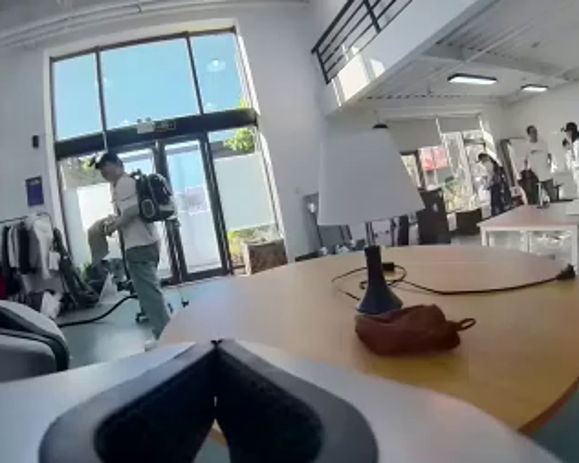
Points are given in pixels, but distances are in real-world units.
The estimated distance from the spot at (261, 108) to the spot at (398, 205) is 4.1 m.
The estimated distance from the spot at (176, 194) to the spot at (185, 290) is 1.5 m.
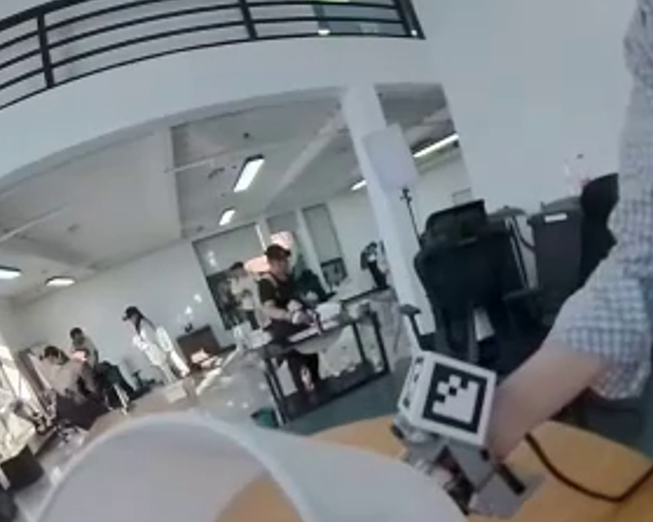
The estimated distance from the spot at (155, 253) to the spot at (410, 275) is 4.1 m.
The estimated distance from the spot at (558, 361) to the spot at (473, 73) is 3.0 m.
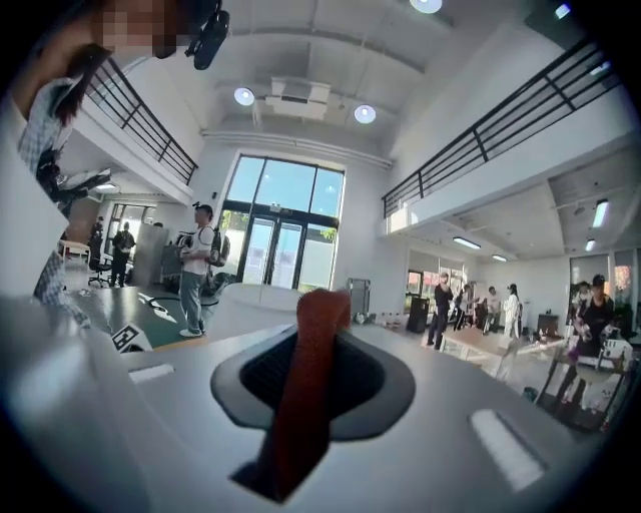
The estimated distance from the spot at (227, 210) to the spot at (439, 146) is 5.3 m.
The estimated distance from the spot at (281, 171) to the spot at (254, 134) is 1.4 m.
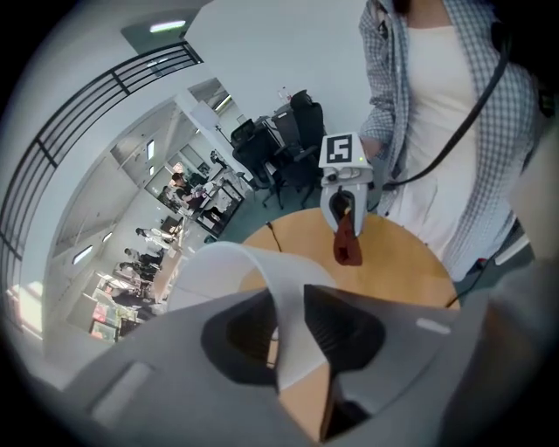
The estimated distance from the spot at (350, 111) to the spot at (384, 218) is 1.9 m.
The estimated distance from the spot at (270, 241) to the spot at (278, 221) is 0.1 m.
